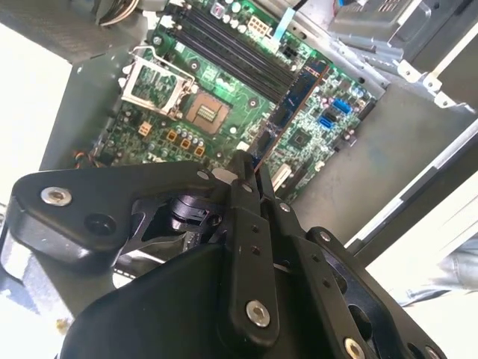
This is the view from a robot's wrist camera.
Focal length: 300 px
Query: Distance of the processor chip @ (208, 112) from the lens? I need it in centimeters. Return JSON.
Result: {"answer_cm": 33.8}
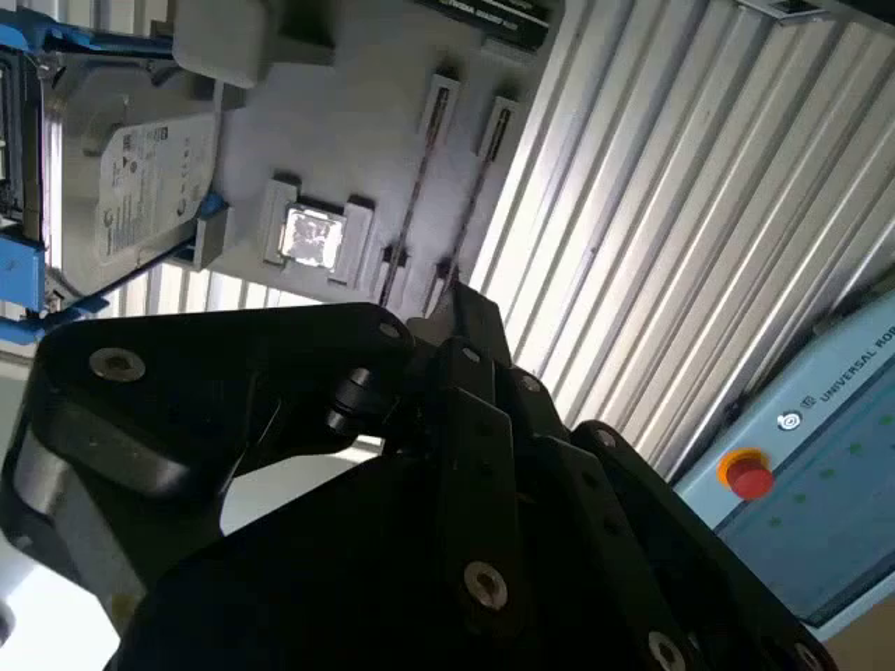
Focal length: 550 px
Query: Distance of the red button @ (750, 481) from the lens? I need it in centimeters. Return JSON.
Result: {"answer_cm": 40.7}
